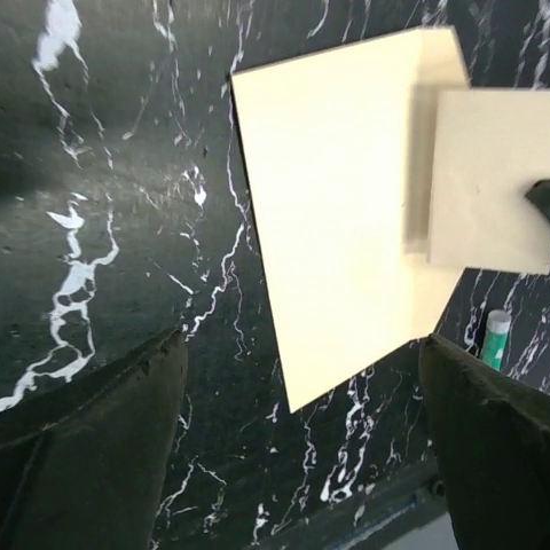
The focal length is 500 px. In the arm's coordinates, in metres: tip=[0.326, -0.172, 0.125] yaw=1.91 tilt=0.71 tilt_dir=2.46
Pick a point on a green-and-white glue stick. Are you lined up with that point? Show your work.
Green-and-white glue stick: pixel (497, 320)
Going straight down, the gripper lands at: (163, 223)
Gap right in the image ≈ 0.278 m
Gap up in the image ≈ -0.161 m
Image right, in the arm's axes = (cos(yaw), sin(yaw)) = (cos(1.91), sin(1.91)) = (-0.333, 0.943)
Image up, in the arm's axes = (-sin(yaw), cos(yaw)) = (-0.943, -0.333)
Move = gap right * image right + gap up * image up = 0.278 * (-0.333, 0.943) + (-0.161) * (-0.943, -0.333) = (0.059, 0.316) m
New position = tip + move = (0.326, -0.172) + (0.059, 0.316) = (0.385, 0.144) m
Distance to move = sqrt(0.059^2 + 0.316^2) = 0.321 m
Lined up (within 0.02 m)? 0.321 >= 0.02, so no
